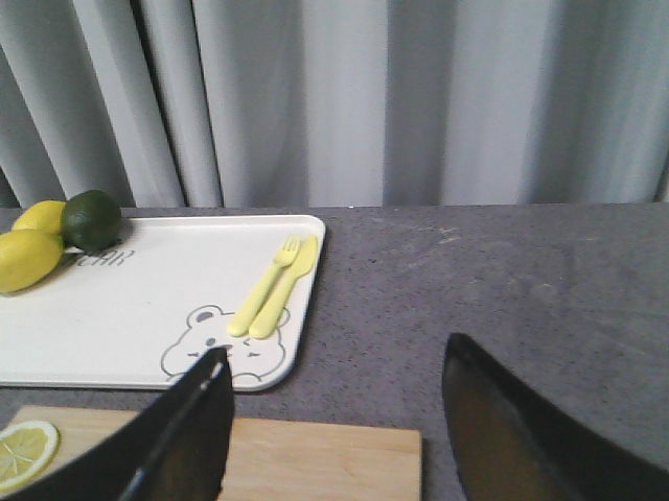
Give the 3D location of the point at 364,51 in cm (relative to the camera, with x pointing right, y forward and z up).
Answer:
(3.6, 56.8, 20.6)

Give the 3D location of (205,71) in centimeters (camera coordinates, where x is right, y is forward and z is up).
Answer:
(-14.4, 59.4, 19.2)

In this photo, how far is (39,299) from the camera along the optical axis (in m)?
0.56

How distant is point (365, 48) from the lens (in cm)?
56.6

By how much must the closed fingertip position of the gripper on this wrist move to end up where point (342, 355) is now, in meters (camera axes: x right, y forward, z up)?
(0.007, 0.341, -0.072)

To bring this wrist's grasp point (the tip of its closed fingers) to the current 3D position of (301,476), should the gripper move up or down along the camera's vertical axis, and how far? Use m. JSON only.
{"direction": "down", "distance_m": 0.129}

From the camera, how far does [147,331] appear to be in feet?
1.65

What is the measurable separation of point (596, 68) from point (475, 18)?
5.80 inches

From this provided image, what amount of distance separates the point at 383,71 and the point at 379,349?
0.30 metres

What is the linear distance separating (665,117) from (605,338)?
0.926 feet

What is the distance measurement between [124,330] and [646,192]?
0.60 meters

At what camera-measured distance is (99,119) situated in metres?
0.70

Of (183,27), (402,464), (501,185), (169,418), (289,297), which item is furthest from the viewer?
(501,185)

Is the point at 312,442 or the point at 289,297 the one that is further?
the point at 289,297

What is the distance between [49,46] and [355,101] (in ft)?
1.24

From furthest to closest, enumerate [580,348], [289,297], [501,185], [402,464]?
[501,185] > [289,297] > [580,348] > [402,464]

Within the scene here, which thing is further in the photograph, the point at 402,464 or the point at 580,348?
the point at 580,348

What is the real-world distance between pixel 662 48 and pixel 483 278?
11.79 inches

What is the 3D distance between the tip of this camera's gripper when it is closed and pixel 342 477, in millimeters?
264

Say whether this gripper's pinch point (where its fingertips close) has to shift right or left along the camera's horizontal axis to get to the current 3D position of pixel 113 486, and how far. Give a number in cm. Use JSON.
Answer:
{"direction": "left", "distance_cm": 3.0}

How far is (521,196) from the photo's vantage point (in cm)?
64.0

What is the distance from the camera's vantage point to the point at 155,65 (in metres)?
0.61

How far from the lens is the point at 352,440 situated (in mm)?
368

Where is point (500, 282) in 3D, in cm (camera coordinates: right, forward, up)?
(16.9, 51.8, -4.4)

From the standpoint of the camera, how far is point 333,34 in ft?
1.91

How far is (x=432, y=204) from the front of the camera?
687mm
